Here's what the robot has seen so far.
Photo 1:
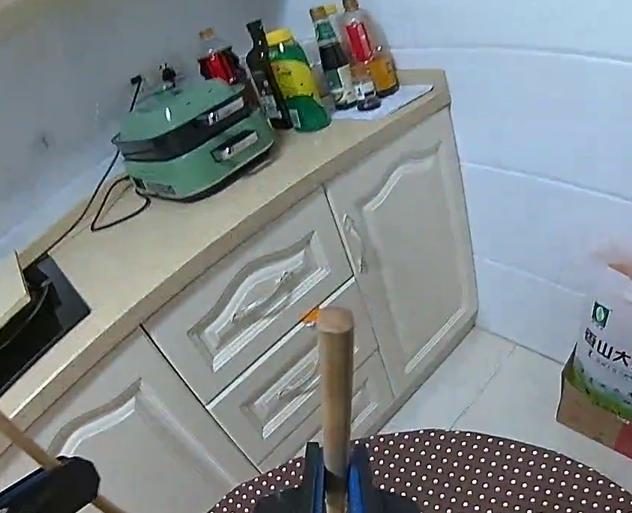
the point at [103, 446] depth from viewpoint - 645 mm
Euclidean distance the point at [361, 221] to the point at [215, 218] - 294 mm
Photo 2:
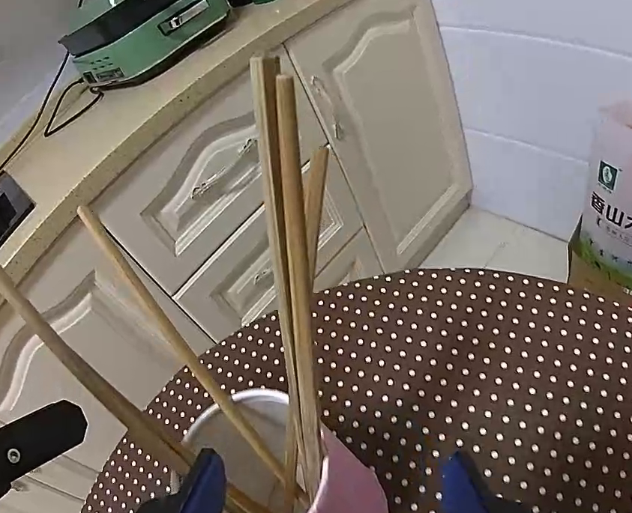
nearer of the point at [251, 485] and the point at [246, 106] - The point at [251, 485]
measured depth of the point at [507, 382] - 265 mm
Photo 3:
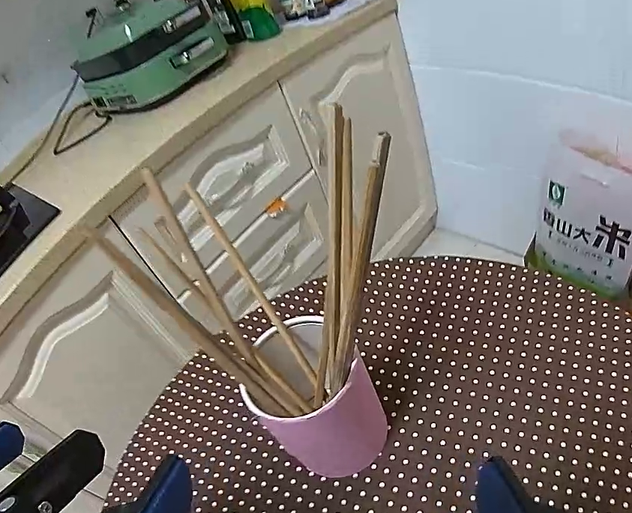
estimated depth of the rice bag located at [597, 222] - 822 mm
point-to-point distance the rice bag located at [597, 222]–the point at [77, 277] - 958 mm
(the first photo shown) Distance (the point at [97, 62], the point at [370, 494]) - 1165 mm
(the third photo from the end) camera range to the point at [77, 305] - 690 mm
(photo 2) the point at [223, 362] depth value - 363 mm
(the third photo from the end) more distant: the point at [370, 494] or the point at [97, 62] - The point at [97, 62]
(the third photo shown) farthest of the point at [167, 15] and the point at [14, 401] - The point at [167, 15]
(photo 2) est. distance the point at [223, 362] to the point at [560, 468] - 264 mm
